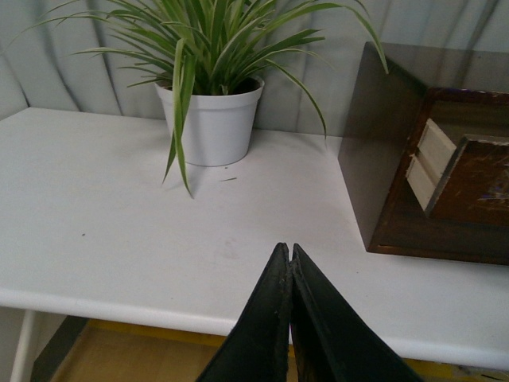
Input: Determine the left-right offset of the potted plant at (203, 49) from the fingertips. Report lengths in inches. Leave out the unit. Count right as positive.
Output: -3.3
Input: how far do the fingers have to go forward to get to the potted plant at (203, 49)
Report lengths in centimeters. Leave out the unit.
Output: 43.2
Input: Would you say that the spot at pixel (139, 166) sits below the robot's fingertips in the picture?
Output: no
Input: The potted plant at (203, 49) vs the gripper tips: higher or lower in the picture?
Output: higher
